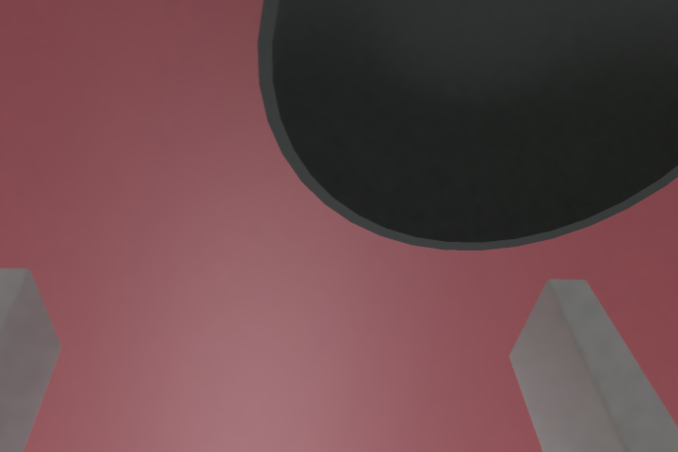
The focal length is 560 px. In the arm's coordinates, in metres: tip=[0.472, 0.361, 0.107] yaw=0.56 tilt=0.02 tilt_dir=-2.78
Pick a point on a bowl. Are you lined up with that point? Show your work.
Bowl: pixel (474, 112)
Spot straight below the gripper: (293, 110)
Gap right in the picture ~ 0.051 m
Gap up in the picture ~ 0.004 m
Picture right, in the arm's axes = (cos(yaw), sin(yaw)) = (cos(0.56), sin(0.56)) = (0.847, 0.531)
Picture up, in the arm's axes = (-sin(yaw), cos(yaw)) = (-0.531, 0.847)
Move = gap right * picture right + gap up * picture up = 0.051 * (0.847, 0.531) + 0.004 * (-0.531, 0.847) = (0.041, 0.030) m
Goal = tip + move = (0.472, 0.361) + (0.041, 0.030) = (0.513, 0.391) m
Length of the move = sqrt(0.041**2 + 0.030**2) = 0.051 m
Lined up (within 0.02 m)? 0.051 >= 0.02, so no
